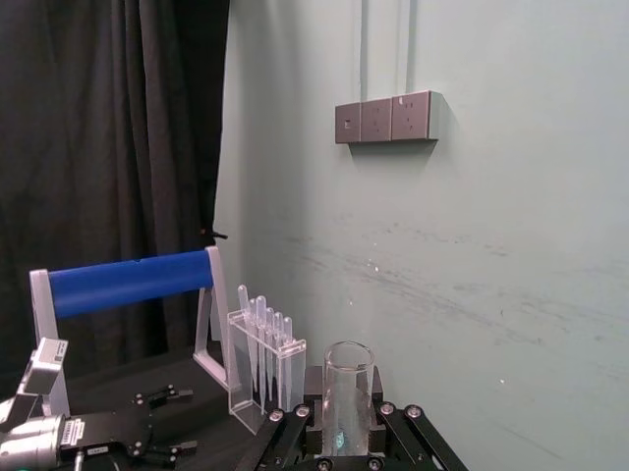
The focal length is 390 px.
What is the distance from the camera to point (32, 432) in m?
0.427

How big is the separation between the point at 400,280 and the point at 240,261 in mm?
773

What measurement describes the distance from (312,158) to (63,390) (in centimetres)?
75.1

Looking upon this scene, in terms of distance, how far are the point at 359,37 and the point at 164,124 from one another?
19.84 inches

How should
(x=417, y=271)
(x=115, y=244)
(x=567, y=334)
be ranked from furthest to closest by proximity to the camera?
(x=115, y=244)
(x=417, y=271)
(x=567, y=334)

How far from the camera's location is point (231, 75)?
4.444 feet

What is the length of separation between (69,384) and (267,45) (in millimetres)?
1018

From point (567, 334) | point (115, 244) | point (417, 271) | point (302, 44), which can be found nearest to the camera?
point (567, 334)

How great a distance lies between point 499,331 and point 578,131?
1.145 ft

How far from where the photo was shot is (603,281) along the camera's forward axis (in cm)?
55.3

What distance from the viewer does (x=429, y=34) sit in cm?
72.3

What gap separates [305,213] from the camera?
1108 mm

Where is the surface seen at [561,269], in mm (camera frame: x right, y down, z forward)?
(377, 43, 595)

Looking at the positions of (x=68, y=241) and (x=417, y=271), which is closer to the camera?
(x=417, y=271)

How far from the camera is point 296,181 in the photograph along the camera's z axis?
3.689 feet

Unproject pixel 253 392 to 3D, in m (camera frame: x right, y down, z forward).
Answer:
(-0.120, 0.278, 0.712)

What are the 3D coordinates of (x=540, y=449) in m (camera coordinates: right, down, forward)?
(0.378, 0.356, 0.654)

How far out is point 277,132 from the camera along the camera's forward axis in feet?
3.833

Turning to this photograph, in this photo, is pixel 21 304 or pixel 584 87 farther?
pixel 21 304

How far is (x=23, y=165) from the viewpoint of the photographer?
1.042 m

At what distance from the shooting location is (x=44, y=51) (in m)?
1.017

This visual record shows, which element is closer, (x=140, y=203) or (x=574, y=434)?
(x=574, y=434)

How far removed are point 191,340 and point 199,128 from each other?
2.111 ft
